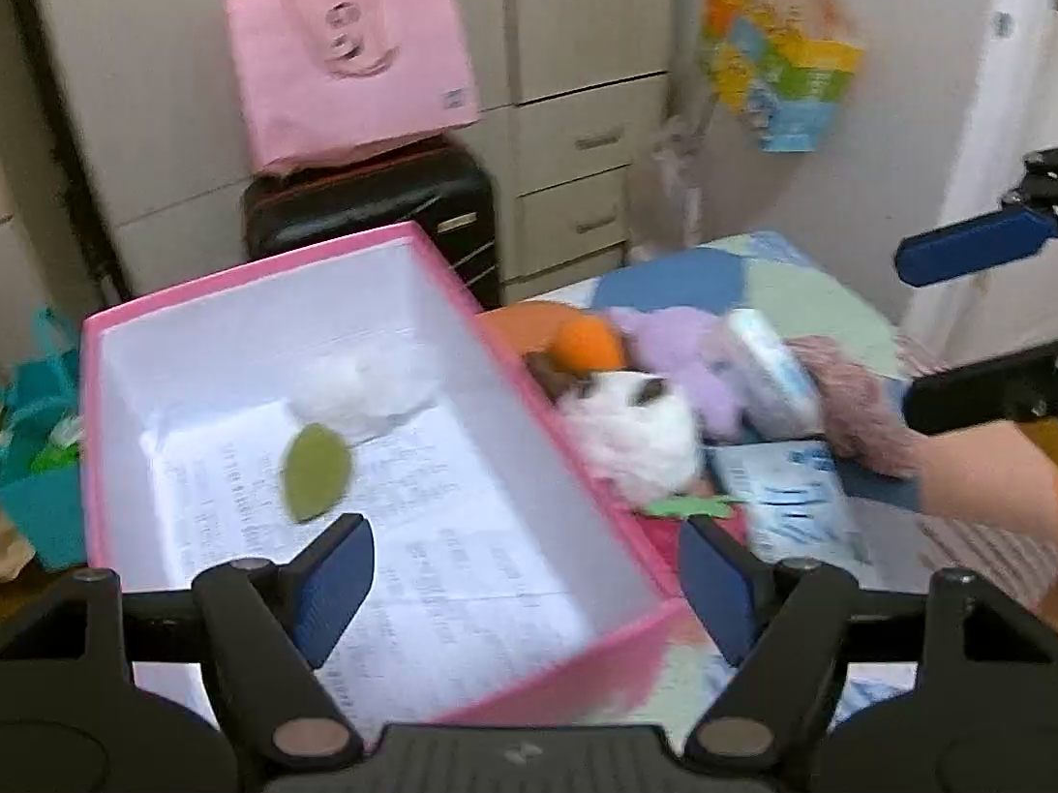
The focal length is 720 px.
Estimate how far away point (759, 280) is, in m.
0.571
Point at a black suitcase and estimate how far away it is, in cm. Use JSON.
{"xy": [432, 183], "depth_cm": 97.8}
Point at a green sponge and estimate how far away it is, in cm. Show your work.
Pixel: (318, 463)
Endpoints: (316, 424), (316, 517)
Size in pixels = 517 - 424 = 93 px
True size: about 5.3 cm
Depth = focal length * true size / size in pixels = 720 * 5.3 / 93 = 41.0 cm
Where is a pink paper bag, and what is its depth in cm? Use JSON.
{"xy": [351, 61], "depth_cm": 90.0}
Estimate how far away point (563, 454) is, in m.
0.304
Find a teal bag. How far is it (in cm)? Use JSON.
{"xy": [39, 397], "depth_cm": 97.2}
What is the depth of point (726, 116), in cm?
124.8
